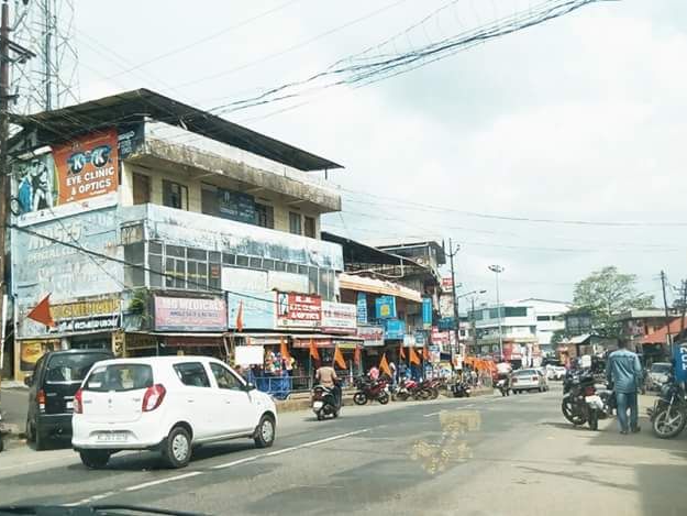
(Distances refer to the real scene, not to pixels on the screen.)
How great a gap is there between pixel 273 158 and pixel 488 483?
99.9 ft

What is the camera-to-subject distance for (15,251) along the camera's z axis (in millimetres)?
30222

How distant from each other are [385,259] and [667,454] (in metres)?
39.7

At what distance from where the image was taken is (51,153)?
29791mm

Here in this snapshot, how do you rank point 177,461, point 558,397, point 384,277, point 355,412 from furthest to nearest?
point 384,277, point 558,397, point 355,412, point 177,461

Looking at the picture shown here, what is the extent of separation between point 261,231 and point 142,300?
25.6 feet

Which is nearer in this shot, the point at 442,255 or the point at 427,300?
the point at 427,300

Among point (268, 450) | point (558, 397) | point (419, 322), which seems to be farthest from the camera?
point (419, 322)

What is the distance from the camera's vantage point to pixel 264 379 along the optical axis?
2796cm

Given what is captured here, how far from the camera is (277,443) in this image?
13.0 metres

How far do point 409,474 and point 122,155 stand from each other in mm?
21622

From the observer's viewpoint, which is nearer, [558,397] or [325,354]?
[558,397]

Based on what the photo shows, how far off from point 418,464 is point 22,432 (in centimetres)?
1108

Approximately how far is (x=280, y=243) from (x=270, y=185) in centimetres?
271

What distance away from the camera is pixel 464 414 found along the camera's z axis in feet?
64.3

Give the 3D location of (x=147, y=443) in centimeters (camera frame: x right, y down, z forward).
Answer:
(-264, 250, 986)

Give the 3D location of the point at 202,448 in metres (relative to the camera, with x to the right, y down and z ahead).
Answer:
(-2.42, 3.28, 12.58)

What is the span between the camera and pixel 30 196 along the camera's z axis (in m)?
30.6

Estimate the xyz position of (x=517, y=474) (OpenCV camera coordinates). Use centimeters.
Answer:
(214, 267, 889)

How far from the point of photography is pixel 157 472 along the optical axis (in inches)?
383

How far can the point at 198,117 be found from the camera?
99.5 feet

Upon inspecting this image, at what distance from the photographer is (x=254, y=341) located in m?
29.9

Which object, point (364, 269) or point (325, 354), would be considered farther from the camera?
point (364, 269)
